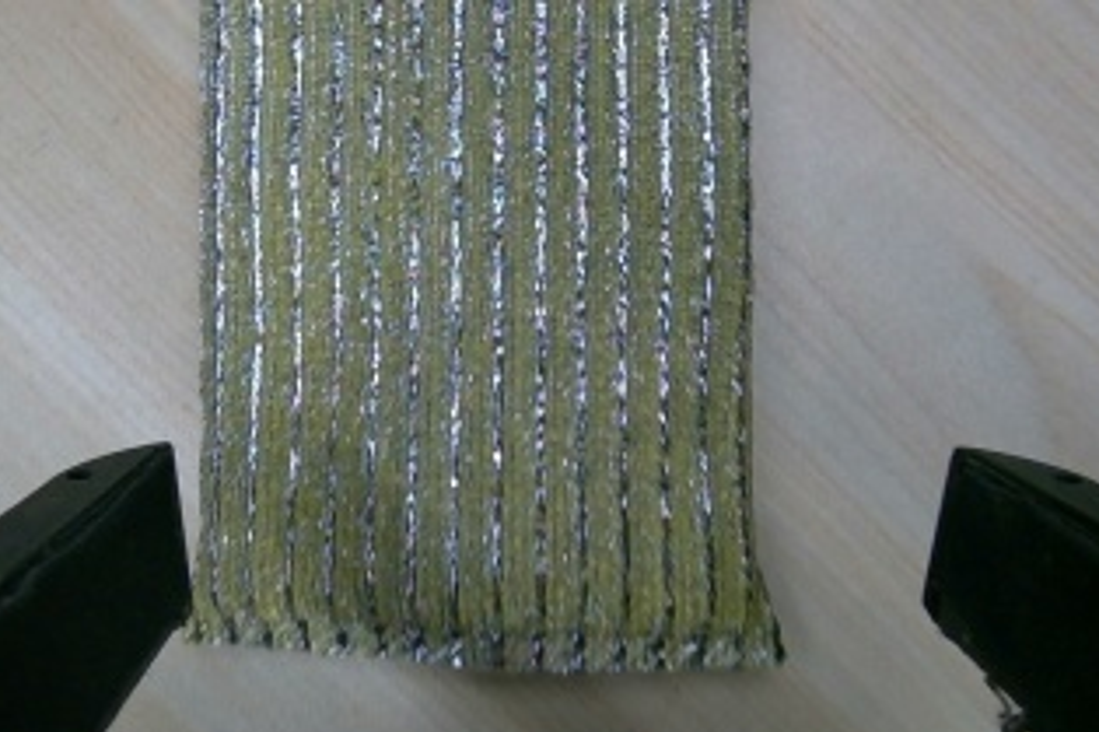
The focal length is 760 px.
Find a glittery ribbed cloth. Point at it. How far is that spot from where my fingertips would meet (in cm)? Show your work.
Where the fingertips would meet: pixel (545, 464), depth ≈ 11.2 cm
Glittery ribbed cloth: pixel (477, 236), depth ≈ 12.9 cm
Ahead = object depth - fingertip depth = 12.9 - 11.2 = 1.7 cm
Right of the fingertips ≈ -1.0 cm
Down from the fingertips ≈ -3.7 cm
Distance = √(ahead² + right² + down²) = √(1.7² + (-1.0)² + (-3.7)²) = 4.2 cm
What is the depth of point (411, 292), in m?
0.129
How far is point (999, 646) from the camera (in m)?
0.077
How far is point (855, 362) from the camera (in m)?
0.126
